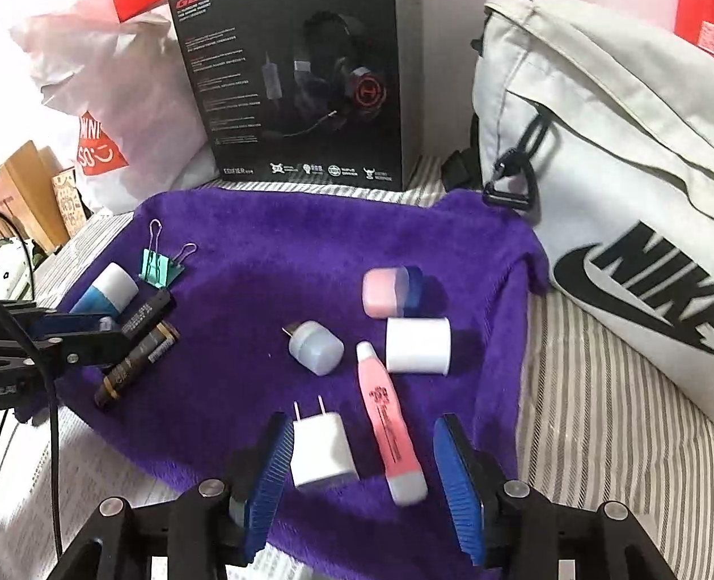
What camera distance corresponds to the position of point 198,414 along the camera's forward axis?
0.578 ft

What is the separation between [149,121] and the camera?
0.910ft

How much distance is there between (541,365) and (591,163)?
11.9cm

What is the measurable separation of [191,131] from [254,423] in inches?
12.41

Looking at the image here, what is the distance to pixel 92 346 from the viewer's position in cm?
14.9

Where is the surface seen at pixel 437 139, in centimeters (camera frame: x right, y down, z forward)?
(8.7, -16.8, 35.4)

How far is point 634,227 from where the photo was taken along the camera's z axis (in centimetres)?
13.4

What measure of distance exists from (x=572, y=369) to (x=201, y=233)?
1.002ft

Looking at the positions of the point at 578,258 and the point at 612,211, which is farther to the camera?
the point at 578,258

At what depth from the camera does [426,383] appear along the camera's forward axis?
6.93 inches

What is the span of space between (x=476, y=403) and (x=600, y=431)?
0.080 metres

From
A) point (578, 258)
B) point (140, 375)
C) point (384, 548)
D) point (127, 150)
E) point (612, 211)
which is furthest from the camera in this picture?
point (127, 150)

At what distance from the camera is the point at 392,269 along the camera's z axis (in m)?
0.213

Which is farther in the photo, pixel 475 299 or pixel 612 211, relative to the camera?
pixel 475 299

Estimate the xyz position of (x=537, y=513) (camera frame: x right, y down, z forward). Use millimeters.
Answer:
(41, 49, 59)

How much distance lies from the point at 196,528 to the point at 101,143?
361 mm

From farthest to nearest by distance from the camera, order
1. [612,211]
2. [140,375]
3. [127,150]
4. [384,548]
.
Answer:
[127,150] > [140,375] > [612,211] > [384,548]

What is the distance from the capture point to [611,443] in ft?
0.464

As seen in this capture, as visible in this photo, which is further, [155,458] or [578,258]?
[578,258]

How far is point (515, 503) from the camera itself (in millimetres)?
64

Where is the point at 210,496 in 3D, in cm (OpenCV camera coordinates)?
(-3.5, 4.7, 6.6)

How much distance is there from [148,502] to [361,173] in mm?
307

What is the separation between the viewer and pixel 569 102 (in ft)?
0.476
